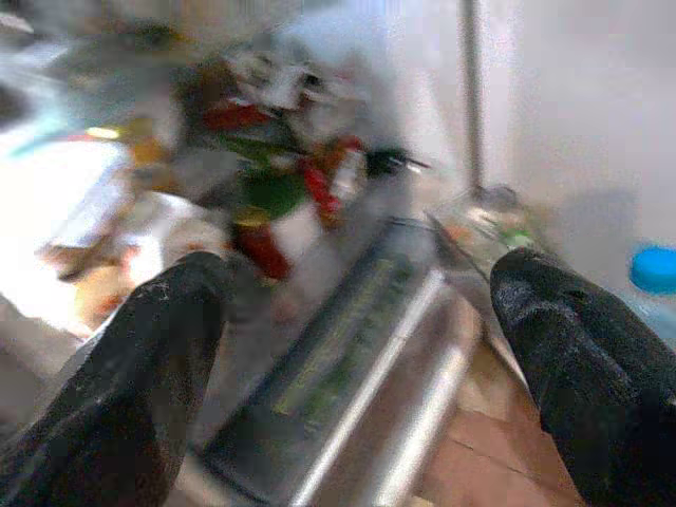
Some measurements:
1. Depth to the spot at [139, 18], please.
38.5 cm
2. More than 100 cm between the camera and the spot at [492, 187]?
No
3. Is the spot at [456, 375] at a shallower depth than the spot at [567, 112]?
No
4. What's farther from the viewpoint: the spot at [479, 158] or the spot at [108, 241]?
The spot at [479, 158]
